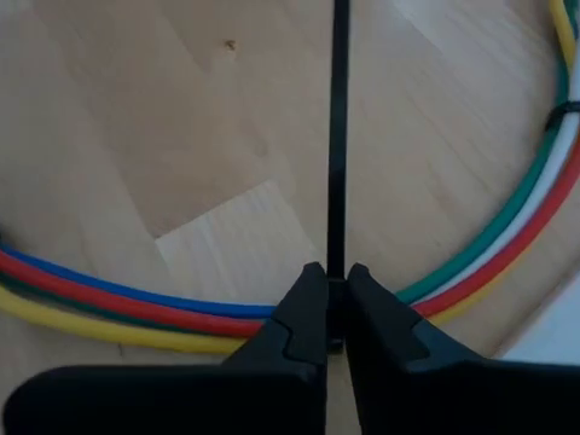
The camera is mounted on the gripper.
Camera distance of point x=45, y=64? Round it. 0.13 meters
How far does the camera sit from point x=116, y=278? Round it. 0.11 meters
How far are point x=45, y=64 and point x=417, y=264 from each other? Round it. 0.14 meters
